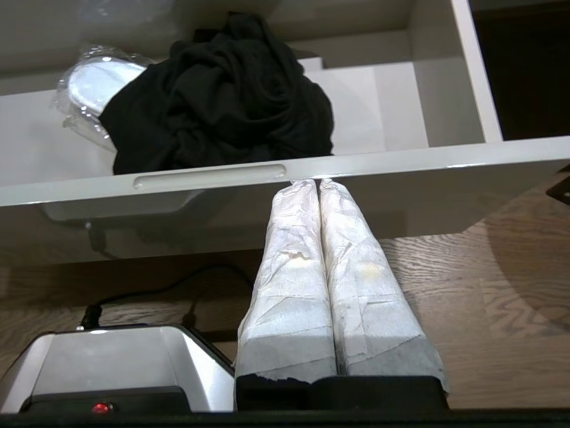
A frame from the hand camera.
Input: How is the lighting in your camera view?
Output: The lighting is uneven, with a bright area inside the drawer and darker shadows around the floor.
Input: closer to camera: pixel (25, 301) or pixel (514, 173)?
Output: Pixel (514, 173).
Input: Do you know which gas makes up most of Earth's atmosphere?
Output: Nitrogen makes up most of Earth's atmosphere, at about 78 percent.
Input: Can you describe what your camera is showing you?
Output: I see an open white drawer holding a crumpled black cloth and something in clear plastic, with my two white-wrapped gripper fingers in front of it and a wooden floor below.
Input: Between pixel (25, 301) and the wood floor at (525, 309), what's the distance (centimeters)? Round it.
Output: 115 centimeters.
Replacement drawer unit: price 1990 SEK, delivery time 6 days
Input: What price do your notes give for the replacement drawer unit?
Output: The replacement drawer unit is priced at 1990 SEK.
